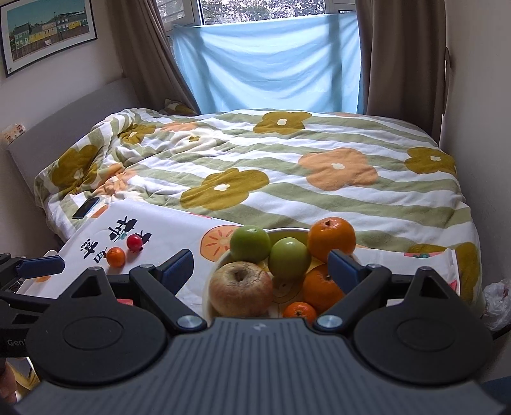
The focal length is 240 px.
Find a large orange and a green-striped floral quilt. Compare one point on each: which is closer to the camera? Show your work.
Large orange: at (329, 234), depth: about 25.9 cm
Green-striped floral quilt: at (267, 169), depth: about 83.7 cm
Comparison: 25.9 < 83.7
Answer: large orange
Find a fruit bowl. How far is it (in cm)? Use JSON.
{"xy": [286, 293], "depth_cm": 27.4}
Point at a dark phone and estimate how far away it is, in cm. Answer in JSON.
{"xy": [89, 203], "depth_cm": 85.5}
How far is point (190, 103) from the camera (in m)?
1.656
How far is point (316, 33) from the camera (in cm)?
114.3
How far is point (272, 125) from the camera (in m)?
1.139
